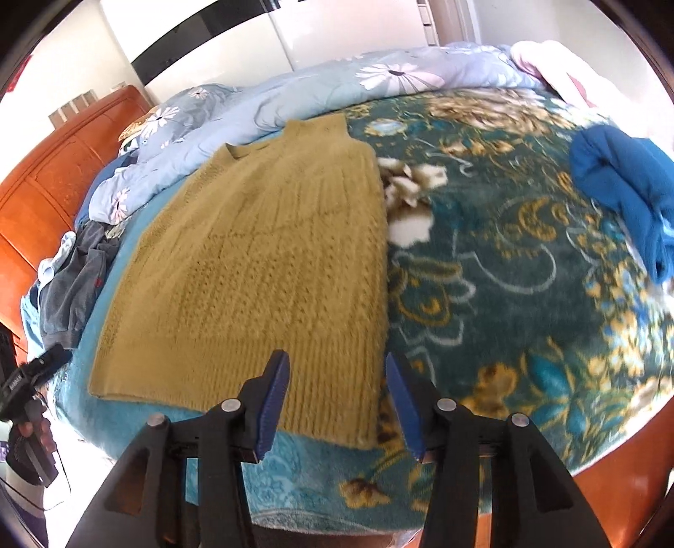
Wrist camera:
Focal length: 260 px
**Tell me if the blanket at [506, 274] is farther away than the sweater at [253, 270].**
No.

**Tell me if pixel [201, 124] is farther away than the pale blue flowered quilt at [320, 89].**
Yes.

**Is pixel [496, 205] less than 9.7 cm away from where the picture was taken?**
No.

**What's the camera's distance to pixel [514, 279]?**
16.0 cm.

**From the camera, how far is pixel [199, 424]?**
6.6 cm.

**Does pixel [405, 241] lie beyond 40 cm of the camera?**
No.

